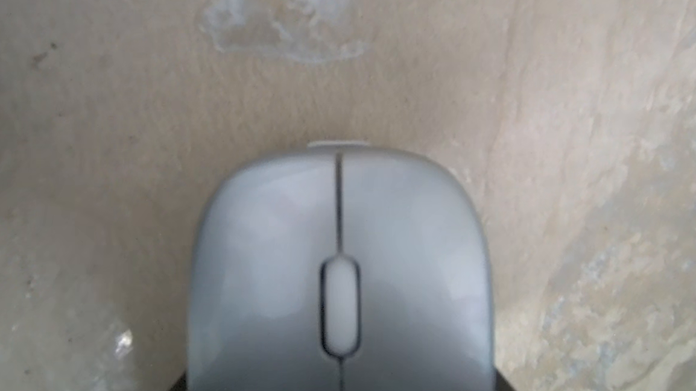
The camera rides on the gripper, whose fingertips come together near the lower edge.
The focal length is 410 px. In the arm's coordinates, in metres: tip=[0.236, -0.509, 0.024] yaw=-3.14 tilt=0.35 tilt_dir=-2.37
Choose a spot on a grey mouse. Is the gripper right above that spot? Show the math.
Grey mouse: at (342, 375)
Going straight down, the gripper lands at: (343, 372)
Offset right in the picture ≈ -0.007 m
Offset up in the picture ≈ 0.021 m
Picture right, in the arm's axes = (cos(yaw), sin(yaw)) = (cos(-3.14), sin(-3.14)) = (-1.000, -0.002)
Picture up, in the arm's axes = (-sin(yaw), cos(yaw)) = (0.002, -1.000)
Move = offset right × picture right + offset up × picture up = -0.007 × (-1.000, -0.002) + 0.021 × (0.002, -1.000) = (0.007, -0.021) m
New position = tip + move = (0.236, -0.509) + (0.007, -0.021) = (0.243, -0.530) m
Distance to move = √(0.007² + (-0.021)²) = 0.022 m
Lined up (within 0.02 m)? 0.022 ≥ 0.02, so no
